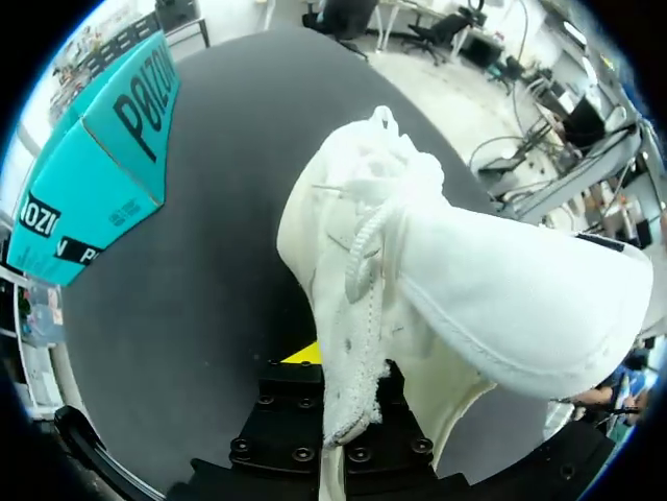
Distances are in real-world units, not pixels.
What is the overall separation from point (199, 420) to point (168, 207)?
9.23 inches

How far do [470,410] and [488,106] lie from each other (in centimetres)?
295.0

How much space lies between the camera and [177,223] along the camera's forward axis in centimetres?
19.4

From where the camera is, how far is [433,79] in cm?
161.3

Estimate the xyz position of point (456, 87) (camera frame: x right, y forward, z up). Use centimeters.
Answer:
(139.5, 165.8, 194.2)

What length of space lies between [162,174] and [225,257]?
15.6 cm

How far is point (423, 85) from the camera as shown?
1534mm

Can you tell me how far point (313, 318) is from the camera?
18.2 centimetres

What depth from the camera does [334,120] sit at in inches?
9.79

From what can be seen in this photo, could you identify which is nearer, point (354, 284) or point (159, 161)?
point (354, 284)

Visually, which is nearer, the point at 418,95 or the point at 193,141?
the point at 193,141

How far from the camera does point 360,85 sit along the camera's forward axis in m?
0.282

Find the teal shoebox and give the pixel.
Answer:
[100, 177]

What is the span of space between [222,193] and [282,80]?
0.238 m

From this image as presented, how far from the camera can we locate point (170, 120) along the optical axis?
233mm

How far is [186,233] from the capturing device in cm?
19.2

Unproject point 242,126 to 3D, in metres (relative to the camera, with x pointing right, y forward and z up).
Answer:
(-0.123, 0.236, 0.172)

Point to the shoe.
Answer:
(499,291)

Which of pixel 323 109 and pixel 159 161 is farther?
pixel 323 109
